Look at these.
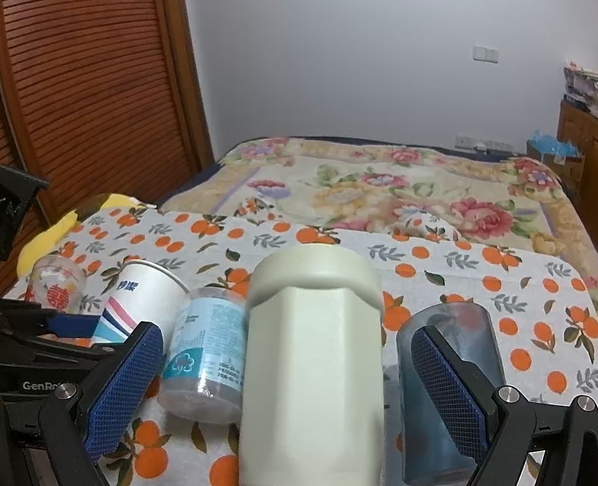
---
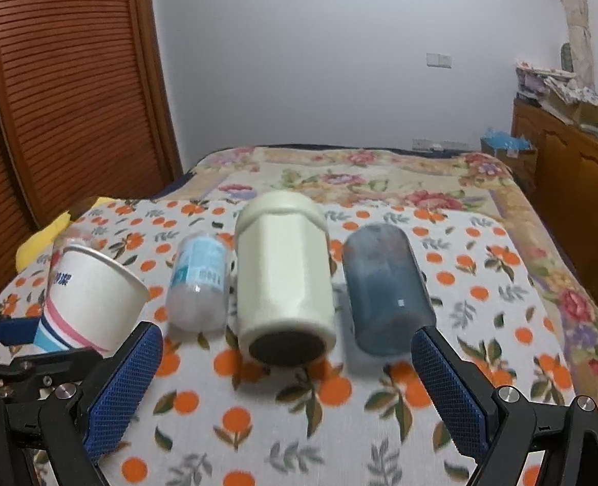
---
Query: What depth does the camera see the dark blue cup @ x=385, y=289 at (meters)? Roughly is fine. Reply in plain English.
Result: Its depth is about 0.22 m.
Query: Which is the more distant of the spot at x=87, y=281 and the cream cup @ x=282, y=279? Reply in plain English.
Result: The cream cup @ x=282, y=279 sits farther back.
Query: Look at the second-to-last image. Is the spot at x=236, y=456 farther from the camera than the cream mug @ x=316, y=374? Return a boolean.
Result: True
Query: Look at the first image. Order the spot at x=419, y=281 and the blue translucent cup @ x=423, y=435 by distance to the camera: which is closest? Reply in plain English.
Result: That would be the blue translucent cup @ x=423, y=435.
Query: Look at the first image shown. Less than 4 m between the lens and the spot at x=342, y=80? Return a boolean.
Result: True
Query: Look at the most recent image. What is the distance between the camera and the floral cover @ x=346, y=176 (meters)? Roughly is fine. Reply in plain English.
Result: Roughly 1.16 m.
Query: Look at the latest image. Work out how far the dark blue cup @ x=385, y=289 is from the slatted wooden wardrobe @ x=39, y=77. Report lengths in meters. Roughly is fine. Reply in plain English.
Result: Somewhere around 1.05 m.
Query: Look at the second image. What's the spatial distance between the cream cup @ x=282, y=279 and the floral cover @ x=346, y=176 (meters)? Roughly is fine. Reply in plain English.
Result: Around 1.00 m, point to point.
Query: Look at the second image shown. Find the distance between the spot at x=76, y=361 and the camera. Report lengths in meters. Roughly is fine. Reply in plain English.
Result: 0.12 m from the camera.
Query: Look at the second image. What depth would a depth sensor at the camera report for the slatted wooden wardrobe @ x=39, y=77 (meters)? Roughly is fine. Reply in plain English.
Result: It's 0.59 m away.
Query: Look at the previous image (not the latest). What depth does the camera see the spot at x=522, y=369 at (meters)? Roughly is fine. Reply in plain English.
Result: I'd estimate 0.18 m.
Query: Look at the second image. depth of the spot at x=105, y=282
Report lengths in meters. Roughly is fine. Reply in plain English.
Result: It's 0.16 m away.
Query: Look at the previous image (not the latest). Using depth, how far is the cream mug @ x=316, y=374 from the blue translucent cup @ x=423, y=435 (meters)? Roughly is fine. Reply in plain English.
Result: They're about 0.07 m apart.
